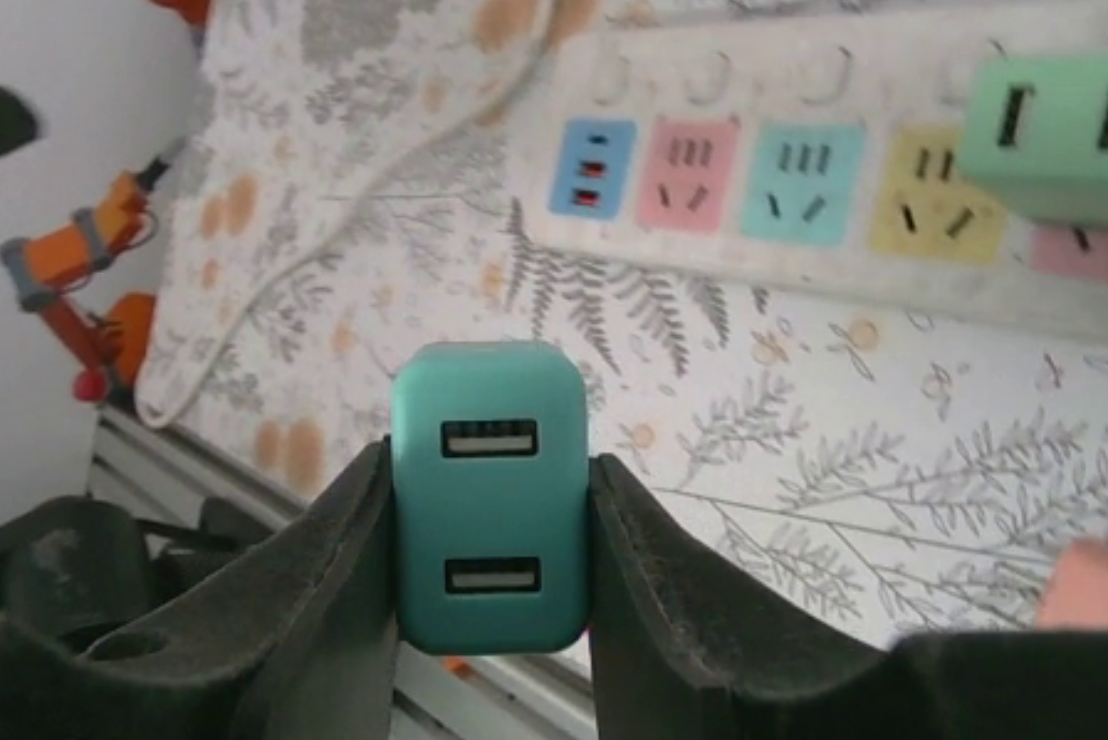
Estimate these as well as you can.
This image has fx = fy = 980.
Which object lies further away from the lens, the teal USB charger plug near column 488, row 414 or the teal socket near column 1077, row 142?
teal socket
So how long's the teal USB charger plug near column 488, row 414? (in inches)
1.6
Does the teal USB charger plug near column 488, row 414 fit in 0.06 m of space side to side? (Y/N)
Y.
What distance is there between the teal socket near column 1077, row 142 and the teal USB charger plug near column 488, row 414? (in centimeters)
13.0
